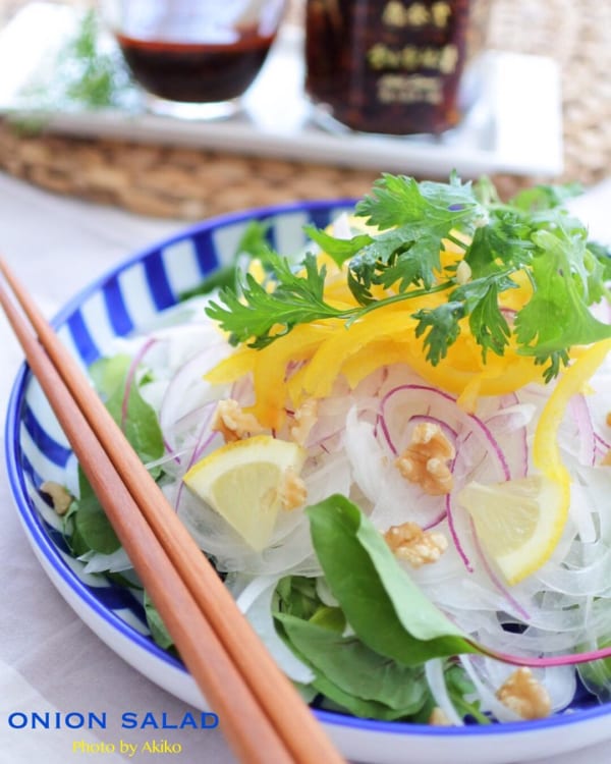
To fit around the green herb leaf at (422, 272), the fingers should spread six centimetres.
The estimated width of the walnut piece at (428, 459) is two centimetres.
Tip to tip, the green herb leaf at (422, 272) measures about thirteen centimetres.
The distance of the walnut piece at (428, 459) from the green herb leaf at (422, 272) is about seven centimetres.
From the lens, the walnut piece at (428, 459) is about forty-nine centimetres away.
